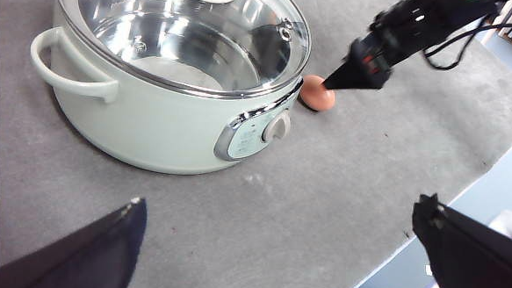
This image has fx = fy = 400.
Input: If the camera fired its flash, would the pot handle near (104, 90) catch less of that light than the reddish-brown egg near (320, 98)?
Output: no
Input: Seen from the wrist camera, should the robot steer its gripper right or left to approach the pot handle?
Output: left
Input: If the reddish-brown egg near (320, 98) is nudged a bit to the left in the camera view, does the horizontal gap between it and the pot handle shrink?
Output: yes
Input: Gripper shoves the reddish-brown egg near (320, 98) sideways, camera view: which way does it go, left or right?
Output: right
